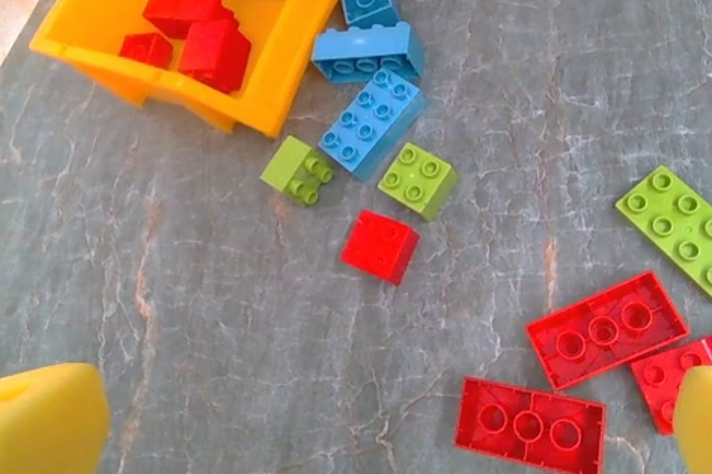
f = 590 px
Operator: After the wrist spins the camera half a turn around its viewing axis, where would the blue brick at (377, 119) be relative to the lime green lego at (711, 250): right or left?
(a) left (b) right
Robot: b
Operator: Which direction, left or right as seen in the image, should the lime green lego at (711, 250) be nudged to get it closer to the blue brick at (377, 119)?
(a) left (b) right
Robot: a
